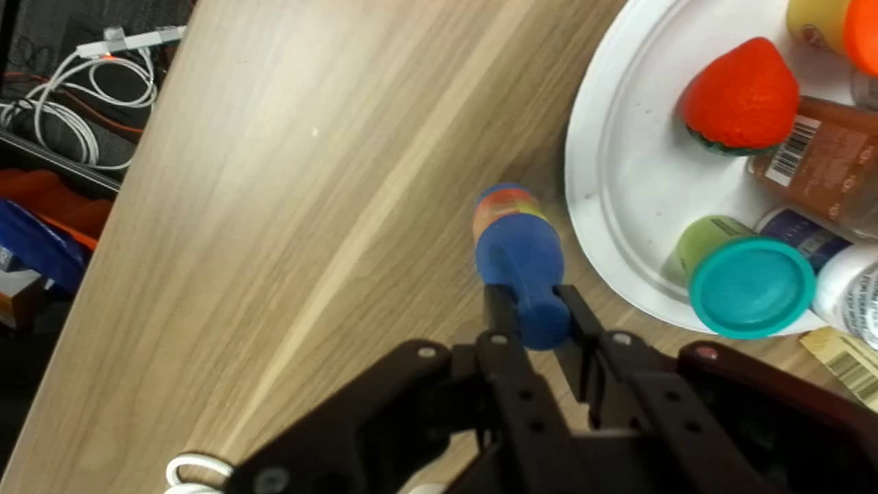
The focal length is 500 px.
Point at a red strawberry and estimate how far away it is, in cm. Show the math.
Pixel: (742, 96)
Opposite edges: (714, 60), (771, 151)
Size in the image = sqrt((771 - 714)^2 + (151 - 60)^2) = 107 px
Real size ≈ 4.7 cm
Depth = focal length * real size / size in the image = 500 * 4.7 / 107 = 22.0 cm
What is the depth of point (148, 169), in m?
0.270
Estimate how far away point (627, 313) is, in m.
0.303
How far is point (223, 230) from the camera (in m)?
0.284
